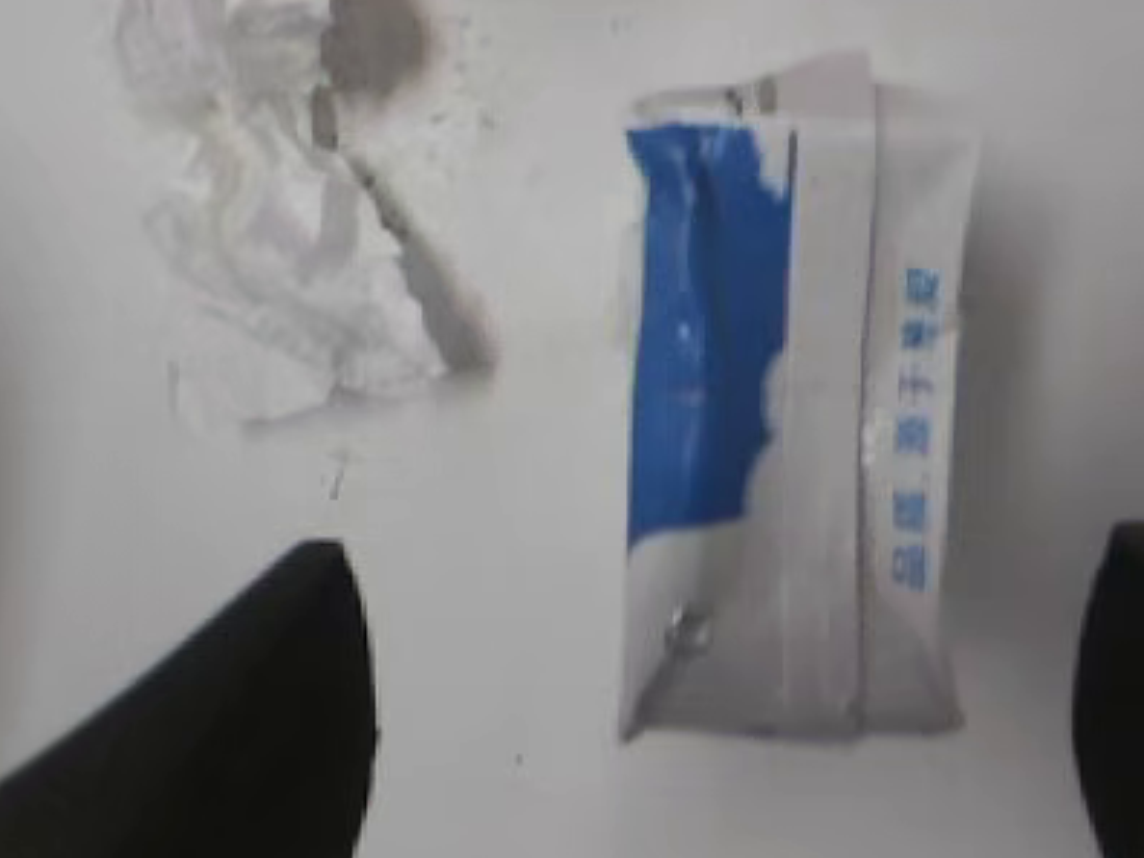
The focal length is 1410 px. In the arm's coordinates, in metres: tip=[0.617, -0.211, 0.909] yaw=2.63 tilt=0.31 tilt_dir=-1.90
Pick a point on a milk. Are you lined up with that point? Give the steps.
Milk: pixel (781, 440)
Where the gripper would land: (738, 580)
Offset right in the image ≈ 0.005 m
Offset up in the image ≈ 0.014 m
Image right, in the arm's axes = (cos(yaw), sin(yaw)) = (cos(2.63), sin(2.63)) = (-0.872, 0.490)
Image up, in the arm's axes = (-sin(yaw), cos(yaw)) = (-0.490, -0.872)
Move = offset right · image right + offset up · image up = 0.005 · (-0.872, 0.490) + 0.014 · (-0.490, -0.872) = (-0.011, -0.010) m
Target = tip + move = (0.617, -0.211) + (-0.011, -0.010) = (0.606, -0.221) m
Length of the move = √((-0.011)² + (-0.010)²) = 0.015 m
Lined up (within 0.02 m)? 0.015 < 0.02, so yes
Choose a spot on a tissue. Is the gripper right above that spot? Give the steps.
Tissue: pixel (249, 180)
Where the gripper would land: (738, 580)
Offset right in the image ≈ -0.079 m
Offset up in the image ≈ 0.041 m
Image right, in the arm's axes = (cos(yaw), sin(yaw)) = (cos(2.63), sin(2.63)) = (-0.872, 0.490)
Image up, in the arm's axes = (-sin(yaw), cos(yaw)) = (-0.490, -0.872)
Move = offset right · image right + offset up · image up = -0.079 · (-0.872, 0.490) + 0.041 · (-0.490, -0.872) = (0.049, -0.074) m
Target = tip + move = (0.617, -0.211) + (0.049, -0.074) = (0.666, -0.285) m
Length of the move = √(0.049² + (-0.074)²) = 0.089 m
Lined up (within 0.02 m)? 0.089 ≥ 0.02, so no
